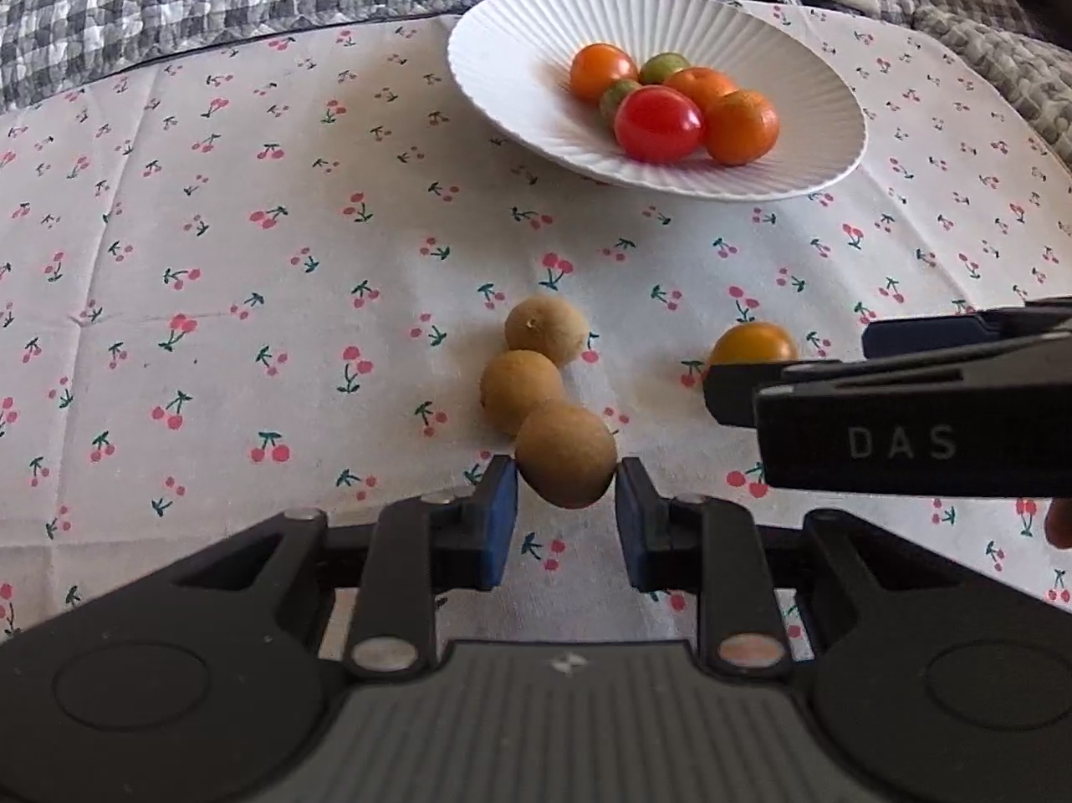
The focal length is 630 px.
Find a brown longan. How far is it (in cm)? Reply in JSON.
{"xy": [517, 383], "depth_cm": 19.1}
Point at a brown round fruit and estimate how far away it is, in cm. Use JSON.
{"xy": [564, 447], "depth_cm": 15.0}
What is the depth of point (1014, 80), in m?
0.395
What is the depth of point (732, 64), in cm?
34.0
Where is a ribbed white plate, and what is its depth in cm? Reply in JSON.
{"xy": [513, 47], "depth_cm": 30.6}
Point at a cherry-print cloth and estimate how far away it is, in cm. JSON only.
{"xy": [210, 292], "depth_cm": 22.4}
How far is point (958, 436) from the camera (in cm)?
8.9
